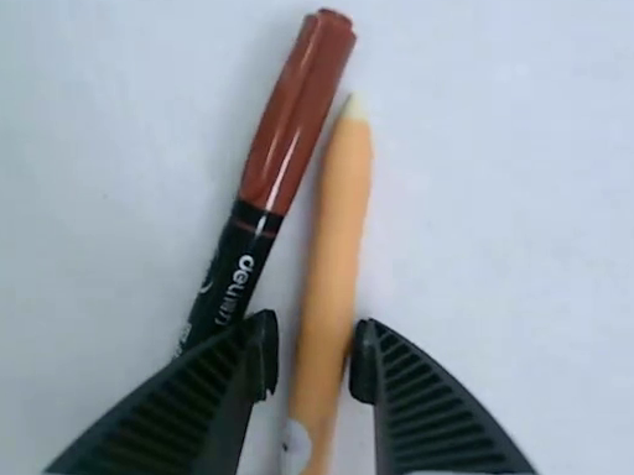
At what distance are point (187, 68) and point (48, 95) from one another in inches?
1.42

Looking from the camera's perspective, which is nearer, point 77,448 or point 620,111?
point 77,448

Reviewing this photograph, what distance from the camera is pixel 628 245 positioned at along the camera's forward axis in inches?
5.75

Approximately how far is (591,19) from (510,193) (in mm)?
47

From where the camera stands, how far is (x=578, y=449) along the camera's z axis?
0.150m

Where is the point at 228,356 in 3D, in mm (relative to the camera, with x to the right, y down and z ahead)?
(-19, 25, 117)

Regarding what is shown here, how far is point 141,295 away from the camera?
0.147 metres

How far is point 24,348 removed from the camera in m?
0.148

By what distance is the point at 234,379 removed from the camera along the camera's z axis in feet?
0.362

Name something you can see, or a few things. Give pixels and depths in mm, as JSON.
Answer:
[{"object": "orange pencil", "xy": [334, 228], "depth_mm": 140}, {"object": "brown-capped marker", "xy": [274, 178], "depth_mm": 134}]

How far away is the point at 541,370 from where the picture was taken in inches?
5.83

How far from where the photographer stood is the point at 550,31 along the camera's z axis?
0.461ft

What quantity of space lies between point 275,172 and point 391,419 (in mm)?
64

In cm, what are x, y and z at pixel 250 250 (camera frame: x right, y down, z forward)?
(-1.6, 0.3, 13.8)

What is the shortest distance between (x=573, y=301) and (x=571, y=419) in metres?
0.032

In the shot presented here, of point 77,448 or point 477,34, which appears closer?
point 77,448

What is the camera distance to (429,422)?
9.7 centimetres
